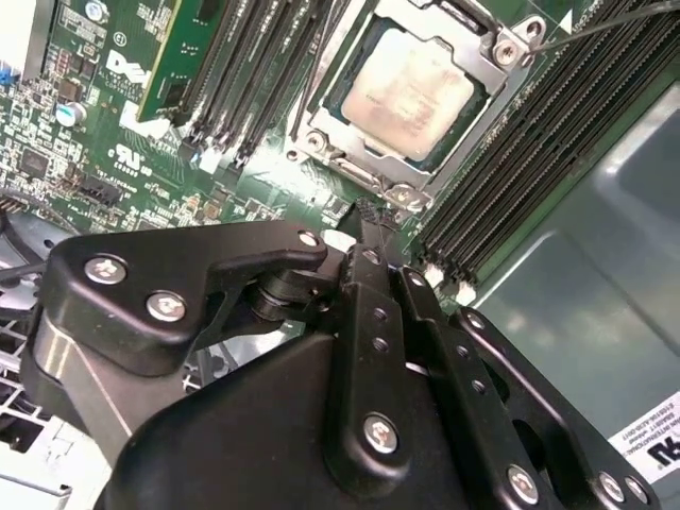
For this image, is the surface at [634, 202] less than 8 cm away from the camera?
No.
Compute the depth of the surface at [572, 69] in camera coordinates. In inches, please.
6.6 in.
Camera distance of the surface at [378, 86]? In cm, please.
16.7 cm.
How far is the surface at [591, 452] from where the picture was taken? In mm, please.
86 mm.
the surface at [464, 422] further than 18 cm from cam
No.
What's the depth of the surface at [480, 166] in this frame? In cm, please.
18.9 cm.
